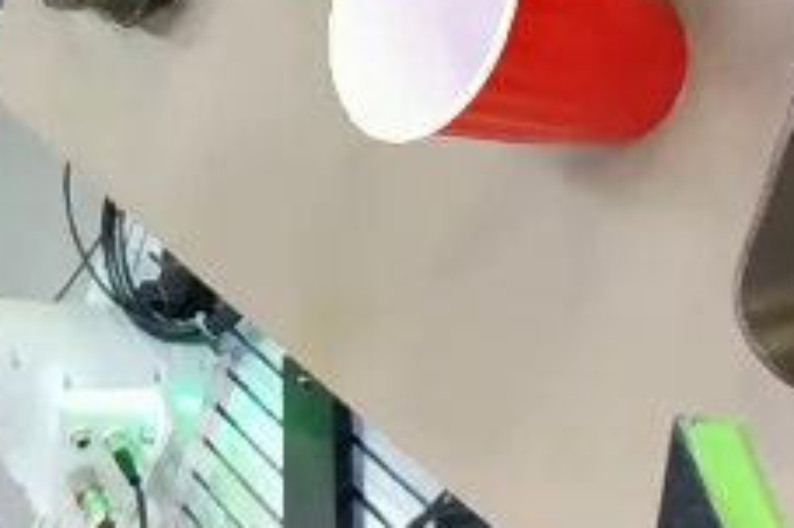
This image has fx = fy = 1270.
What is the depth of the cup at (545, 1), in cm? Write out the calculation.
Real size ~ 12.4 cm
Opposite edges: (334, 1), (666, 1)
Size in the image = 666 - 334 = 332 px
Depth = focal length * real size / size in the image = 1270 * 12.4 / 332 = 47.4 cm
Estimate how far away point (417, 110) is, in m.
0.434
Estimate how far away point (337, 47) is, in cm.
46.3
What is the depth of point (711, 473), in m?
0.121
